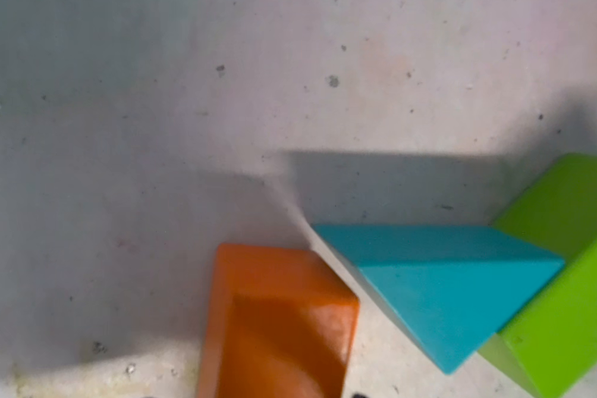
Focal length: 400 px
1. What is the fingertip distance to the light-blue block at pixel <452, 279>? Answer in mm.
53 mm
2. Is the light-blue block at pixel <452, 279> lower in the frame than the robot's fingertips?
no
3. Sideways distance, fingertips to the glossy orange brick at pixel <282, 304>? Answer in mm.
right 5 mm
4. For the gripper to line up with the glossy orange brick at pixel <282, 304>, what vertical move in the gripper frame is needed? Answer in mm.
up 29 mm
